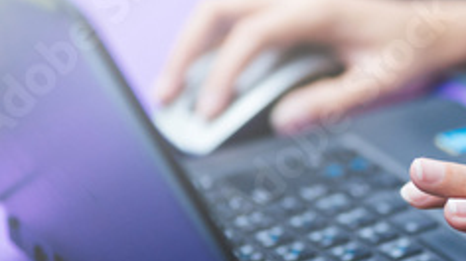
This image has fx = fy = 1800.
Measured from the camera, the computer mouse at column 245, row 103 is 86.6 cm away.
